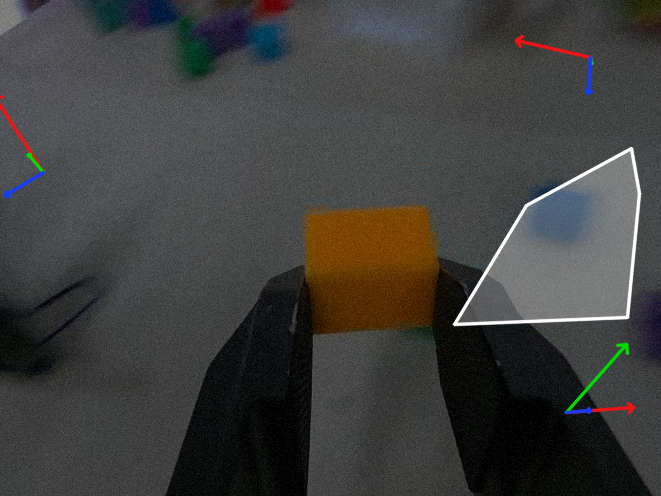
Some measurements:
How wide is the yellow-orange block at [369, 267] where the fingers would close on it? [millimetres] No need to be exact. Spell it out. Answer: Twenty-nine millimetres
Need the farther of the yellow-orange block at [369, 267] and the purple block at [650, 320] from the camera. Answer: The purple block
